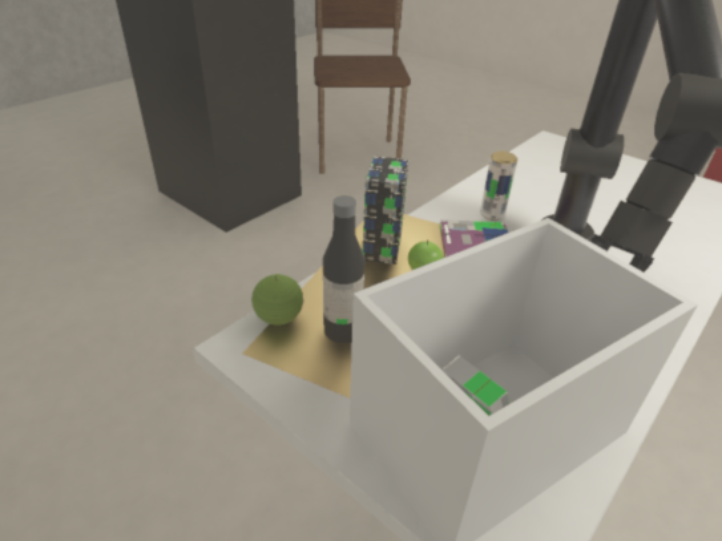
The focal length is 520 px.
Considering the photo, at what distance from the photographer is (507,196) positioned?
1072mm

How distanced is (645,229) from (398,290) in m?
0.330

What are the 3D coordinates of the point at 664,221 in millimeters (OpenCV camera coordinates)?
(376, -61, 663)

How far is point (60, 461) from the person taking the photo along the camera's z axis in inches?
51.53

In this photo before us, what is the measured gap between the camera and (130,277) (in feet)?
6.274

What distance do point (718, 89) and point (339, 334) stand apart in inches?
22.04

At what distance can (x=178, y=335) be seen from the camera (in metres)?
1.681

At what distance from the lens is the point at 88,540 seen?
3.802 feet

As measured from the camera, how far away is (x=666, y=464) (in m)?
1.377

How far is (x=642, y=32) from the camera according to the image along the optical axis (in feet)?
2.580

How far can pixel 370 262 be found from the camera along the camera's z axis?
3.184 ft

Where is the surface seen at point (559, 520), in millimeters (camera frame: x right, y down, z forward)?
(222, 280, 594)

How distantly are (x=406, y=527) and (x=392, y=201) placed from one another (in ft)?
1.661

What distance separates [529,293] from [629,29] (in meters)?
0.420

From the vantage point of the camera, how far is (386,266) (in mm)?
962

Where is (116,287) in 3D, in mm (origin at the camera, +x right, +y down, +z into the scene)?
(-881, 62, 1861)
